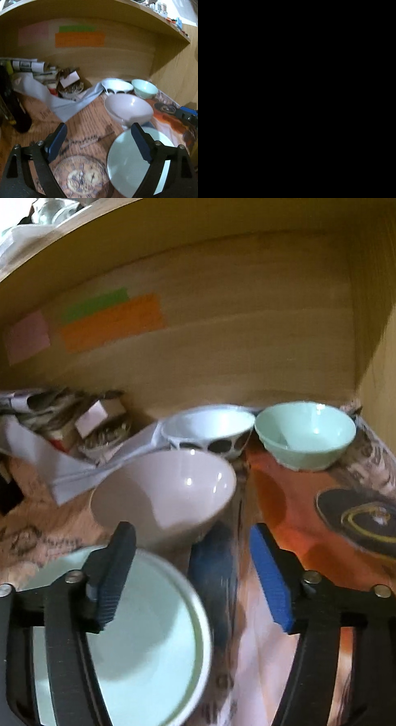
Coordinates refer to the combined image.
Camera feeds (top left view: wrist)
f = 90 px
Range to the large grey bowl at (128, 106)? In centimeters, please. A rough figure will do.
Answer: about 33cm
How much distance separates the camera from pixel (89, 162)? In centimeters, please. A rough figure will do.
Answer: about 18cm
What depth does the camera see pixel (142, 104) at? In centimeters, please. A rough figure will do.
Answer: about 31cm
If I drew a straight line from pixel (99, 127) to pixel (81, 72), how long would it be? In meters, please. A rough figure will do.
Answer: about 0.25m
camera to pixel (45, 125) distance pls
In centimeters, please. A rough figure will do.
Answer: about 24cm
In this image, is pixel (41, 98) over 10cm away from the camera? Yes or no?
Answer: yes
